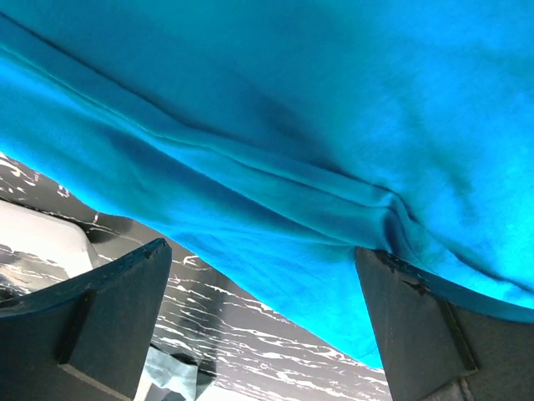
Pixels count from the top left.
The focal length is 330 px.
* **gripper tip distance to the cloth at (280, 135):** 0.056 m
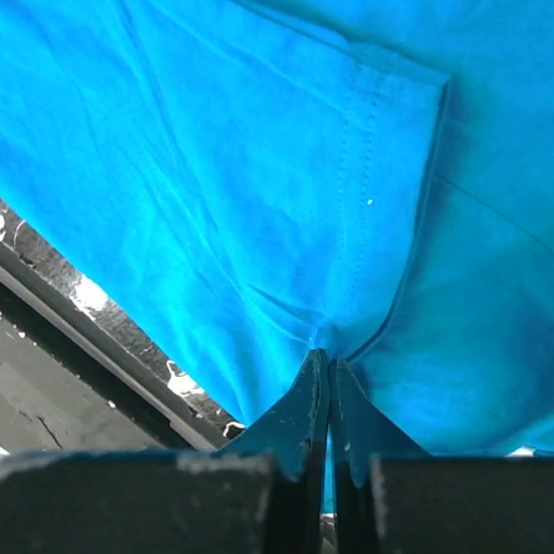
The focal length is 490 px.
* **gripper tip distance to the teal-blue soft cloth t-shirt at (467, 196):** 0.065 m
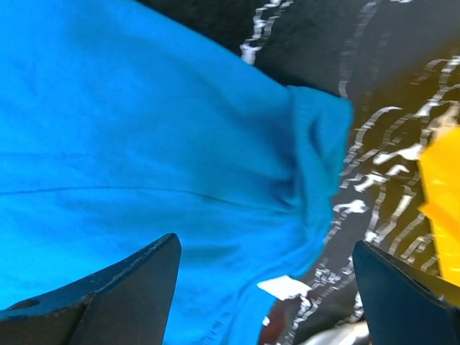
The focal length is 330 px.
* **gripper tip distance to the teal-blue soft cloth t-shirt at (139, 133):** 0.074 m
